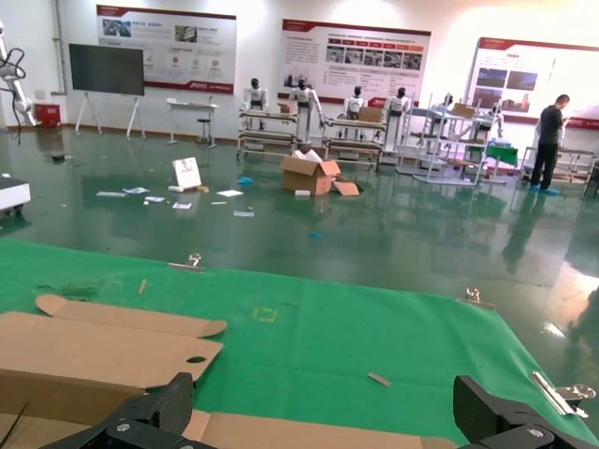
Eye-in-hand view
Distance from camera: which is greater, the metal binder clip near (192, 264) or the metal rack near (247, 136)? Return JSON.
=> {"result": "metal rack"}
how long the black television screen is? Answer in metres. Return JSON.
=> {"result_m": 1.154}
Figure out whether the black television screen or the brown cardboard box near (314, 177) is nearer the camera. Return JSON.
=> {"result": "brown cardboard box"}
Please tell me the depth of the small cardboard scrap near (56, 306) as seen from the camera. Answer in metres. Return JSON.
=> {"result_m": 0.580}
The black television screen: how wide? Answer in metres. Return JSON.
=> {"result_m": 0.700}
